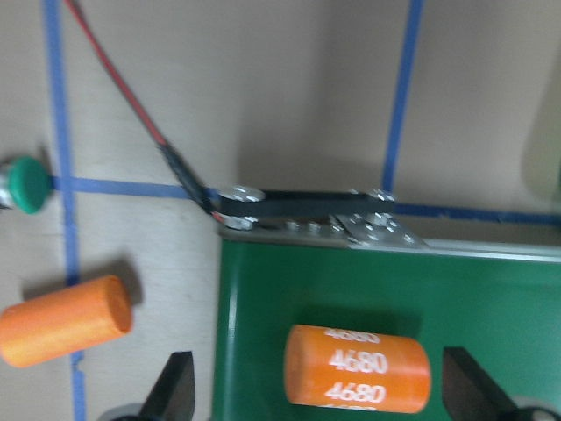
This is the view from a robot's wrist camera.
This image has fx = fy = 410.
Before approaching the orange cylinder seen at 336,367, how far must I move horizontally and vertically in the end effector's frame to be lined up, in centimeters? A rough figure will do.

right 2, down 4

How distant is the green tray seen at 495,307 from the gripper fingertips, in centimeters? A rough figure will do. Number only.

19

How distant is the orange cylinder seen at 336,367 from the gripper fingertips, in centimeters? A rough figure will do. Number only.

9

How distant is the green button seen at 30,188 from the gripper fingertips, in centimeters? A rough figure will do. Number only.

22

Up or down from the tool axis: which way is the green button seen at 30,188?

up

